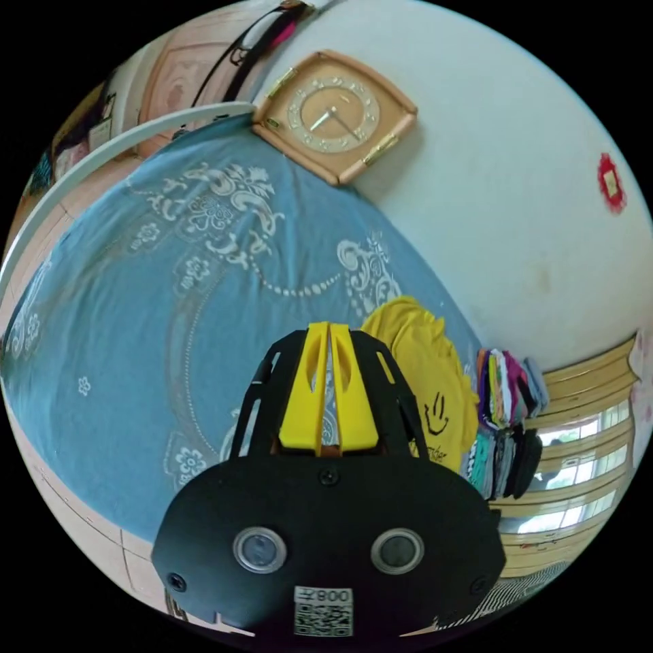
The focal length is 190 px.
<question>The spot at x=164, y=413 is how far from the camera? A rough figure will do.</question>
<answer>about 22cm</answer>
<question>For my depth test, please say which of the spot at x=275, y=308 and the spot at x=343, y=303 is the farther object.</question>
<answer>the spot at x=343, y=303</answer>
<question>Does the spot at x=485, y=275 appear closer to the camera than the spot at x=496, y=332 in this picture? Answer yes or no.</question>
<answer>yes</answer>
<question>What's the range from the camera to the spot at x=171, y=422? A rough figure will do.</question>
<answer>about 23cm</answer>
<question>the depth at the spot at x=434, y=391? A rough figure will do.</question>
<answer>about 66cm</answer>
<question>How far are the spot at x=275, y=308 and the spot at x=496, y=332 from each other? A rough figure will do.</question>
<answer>about 157cm</answer>
